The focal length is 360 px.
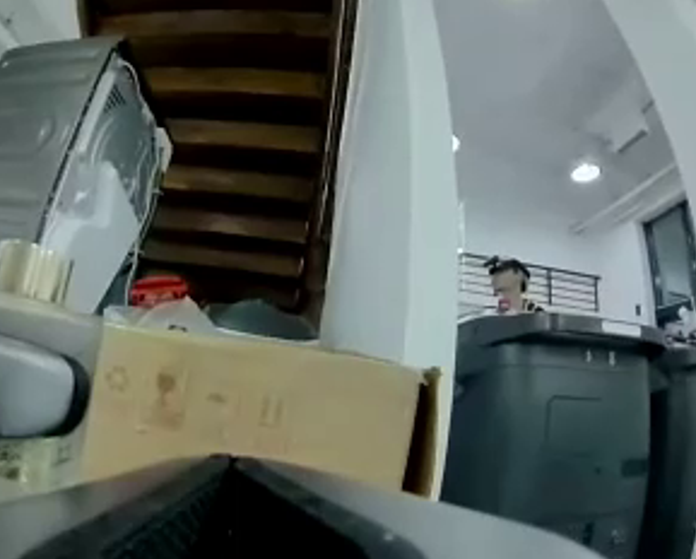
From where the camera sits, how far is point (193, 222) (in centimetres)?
201.0

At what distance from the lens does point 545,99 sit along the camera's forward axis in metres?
4.842

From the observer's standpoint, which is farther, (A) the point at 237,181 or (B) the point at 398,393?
(A) the point at 237,181

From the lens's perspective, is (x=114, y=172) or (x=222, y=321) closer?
(x=114, y=172)

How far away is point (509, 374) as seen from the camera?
2.590ft

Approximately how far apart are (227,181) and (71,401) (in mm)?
1957

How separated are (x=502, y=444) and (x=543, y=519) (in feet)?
0.622

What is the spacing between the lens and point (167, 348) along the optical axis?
14.20 inches

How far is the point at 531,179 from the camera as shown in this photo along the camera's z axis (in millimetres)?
6416

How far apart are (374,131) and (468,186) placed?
563.3 cm

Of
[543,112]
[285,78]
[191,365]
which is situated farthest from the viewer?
[543,112]

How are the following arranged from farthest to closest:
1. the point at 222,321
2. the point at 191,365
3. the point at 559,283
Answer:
1. the point at 559,283
2. the point at 222,321
3. the point at 191,365

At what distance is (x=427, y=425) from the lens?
1.372 ft

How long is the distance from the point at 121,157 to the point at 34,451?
109.1 cm

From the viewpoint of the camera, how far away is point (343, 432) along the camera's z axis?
39.0 centimetres

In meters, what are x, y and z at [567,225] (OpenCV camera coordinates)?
(4.193, -0.996, 6.858)

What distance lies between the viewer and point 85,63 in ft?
2.462

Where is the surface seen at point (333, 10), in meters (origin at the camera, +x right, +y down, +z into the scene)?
(0.001, -1.131, 1.371)

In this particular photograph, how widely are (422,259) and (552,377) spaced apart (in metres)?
0.408

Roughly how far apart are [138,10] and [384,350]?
6.061 feet

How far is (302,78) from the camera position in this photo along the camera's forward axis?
5.201 ft

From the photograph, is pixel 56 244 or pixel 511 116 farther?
pixel 511 116

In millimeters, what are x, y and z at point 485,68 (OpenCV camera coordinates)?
(1879, -2646, 4448)
